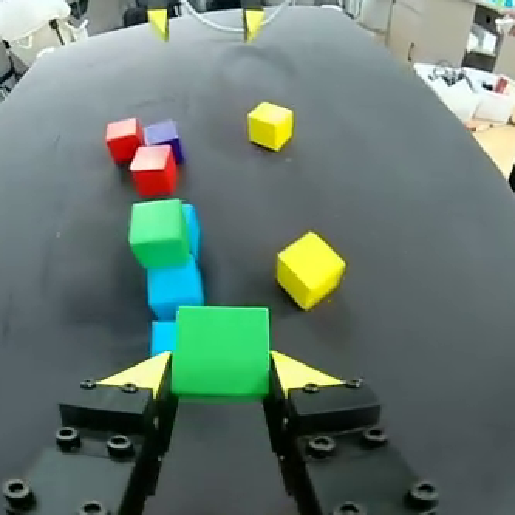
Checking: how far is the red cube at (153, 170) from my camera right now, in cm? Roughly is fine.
around 26 cm

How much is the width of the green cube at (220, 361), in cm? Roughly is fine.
around 3 cm

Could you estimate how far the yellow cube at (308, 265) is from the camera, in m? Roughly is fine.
around 0.19 m

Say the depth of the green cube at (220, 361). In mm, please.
around 96 mm

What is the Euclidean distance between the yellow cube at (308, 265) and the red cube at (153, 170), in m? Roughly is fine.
around 0.14 m

